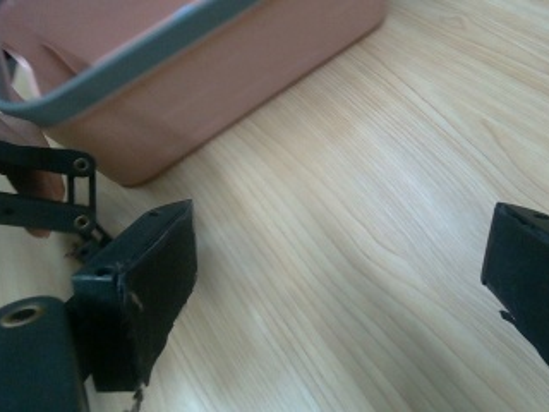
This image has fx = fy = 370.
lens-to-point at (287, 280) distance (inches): 8
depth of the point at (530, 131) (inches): 8
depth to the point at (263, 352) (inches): 7
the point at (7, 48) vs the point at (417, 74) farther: point at (7, 48)
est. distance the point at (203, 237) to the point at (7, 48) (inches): 8
